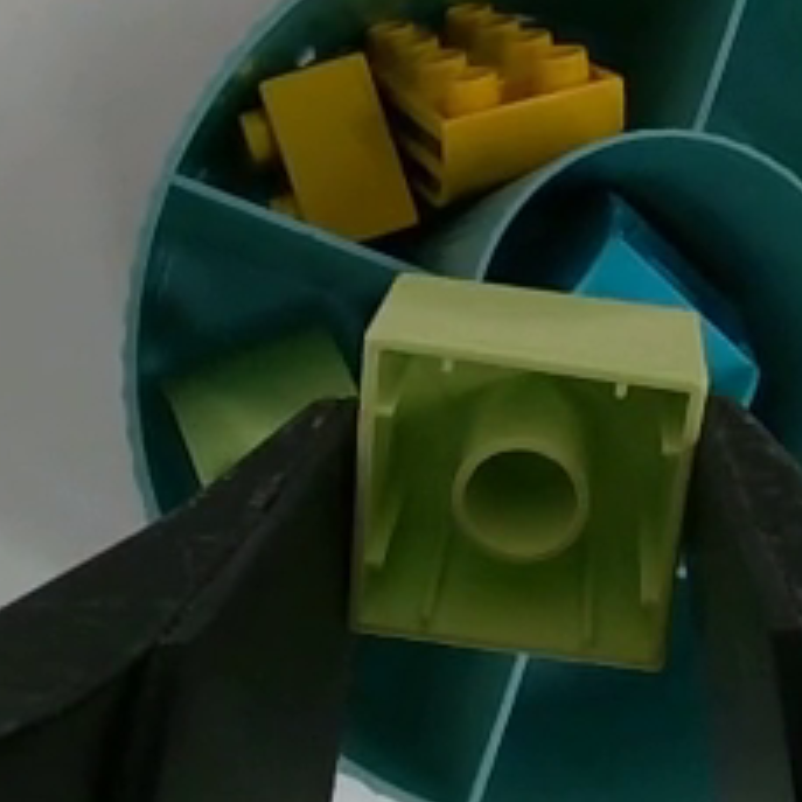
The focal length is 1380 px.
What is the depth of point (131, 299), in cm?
19.2
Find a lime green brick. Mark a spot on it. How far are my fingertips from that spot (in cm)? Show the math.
Where the fingertips would meet: pixel (516, 425), depth ≈ 14.9 cm
Lime green brick: pixel (527, 415), depth ≈ 13.2 cm
Forward = object depth - fingertip depth = 13.2 - 14.9 = -1.7 cm
Right of the fingertips ≈ 0.2 cm
Down from the fingertips ≈ -0.3 cm
Total distance = √(forward² + right² + down²) = √((-1.7)² + 0.2² + (-0.3)²) = 1.7 cm
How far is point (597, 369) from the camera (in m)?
0.128
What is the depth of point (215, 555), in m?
0.098
